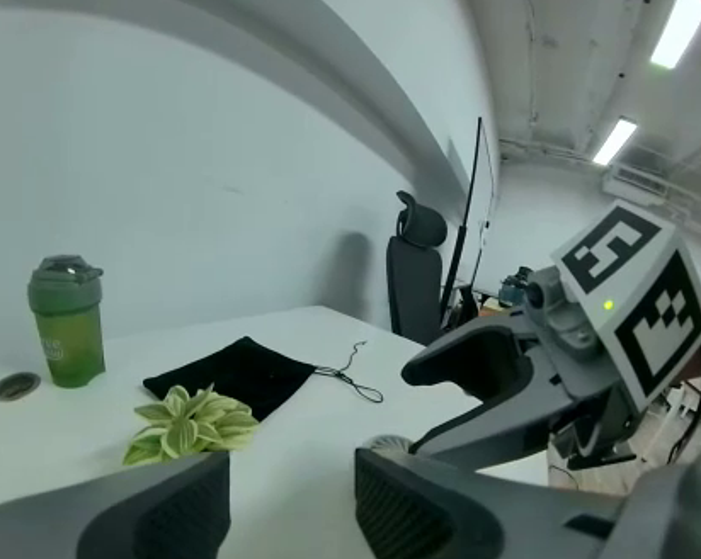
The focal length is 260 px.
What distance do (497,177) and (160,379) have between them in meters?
4.851

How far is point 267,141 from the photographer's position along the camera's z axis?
0.584m

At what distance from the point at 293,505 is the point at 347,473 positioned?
6.4 centimetres

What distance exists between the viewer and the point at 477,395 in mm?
206

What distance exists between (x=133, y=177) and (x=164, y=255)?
0.522 feet

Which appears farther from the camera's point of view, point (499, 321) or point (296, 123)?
point (296, 123)

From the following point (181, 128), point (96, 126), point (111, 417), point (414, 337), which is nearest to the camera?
point (111, 417)

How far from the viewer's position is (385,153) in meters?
1.071

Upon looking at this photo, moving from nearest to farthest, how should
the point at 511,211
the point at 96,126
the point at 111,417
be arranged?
the point at 111,417
the point at 96,126
the point at 511,211

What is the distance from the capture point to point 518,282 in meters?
1.942

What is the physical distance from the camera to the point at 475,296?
279.7cm

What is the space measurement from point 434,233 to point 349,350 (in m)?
0.667

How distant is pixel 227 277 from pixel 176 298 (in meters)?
0.133

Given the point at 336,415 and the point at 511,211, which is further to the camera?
the point at 511,211

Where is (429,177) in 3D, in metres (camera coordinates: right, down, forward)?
(0.487, -0.621, 1.570)

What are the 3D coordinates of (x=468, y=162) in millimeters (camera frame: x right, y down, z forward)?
(846, -835, 1780)

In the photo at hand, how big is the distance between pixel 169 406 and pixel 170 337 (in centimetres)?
30.2

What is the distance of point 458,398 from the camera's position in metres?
0.386

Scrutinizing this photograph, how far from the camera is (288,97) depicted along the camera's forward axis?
0.603 metres

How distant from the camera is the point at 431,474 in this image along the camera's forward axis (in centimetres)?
5.9

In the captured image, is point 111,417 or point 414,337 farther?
point 414,337

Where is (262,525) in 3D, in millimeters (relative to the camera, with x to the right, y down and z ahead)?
(-54, 175, 124)

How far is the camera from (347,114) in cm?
81.4
